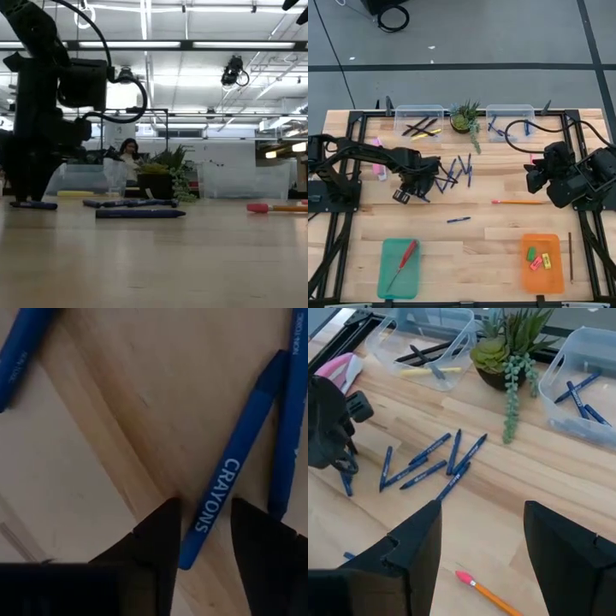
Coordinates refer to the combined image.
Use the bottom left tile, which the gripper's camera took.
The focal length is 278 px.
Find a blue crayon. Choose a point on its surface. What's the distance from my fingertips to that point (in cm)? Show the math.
Where the fingertips would meet: pixel (210, 512), depth ≈ 11.0 cm
Blue crayon: pixel (239, 446), depth ≈ 9.4 cm
Ahead = object depth - fingertip depth = 9.4 - 11.0 = -1.6 cm
Right of the fingertips ≈ 0.8 cm
Down from the fingertips ≈ -2.5 cm
Straight-line distance = sqrt(ahead^2 + right^2 + down^2) = sqrt((-1.6)^2 + 0.8^2 + (-2.5)^2) = 3.1 cm
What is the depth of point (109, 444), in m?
0.100
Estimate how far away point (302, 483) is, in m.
0.107
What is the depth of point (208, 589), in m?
0.123
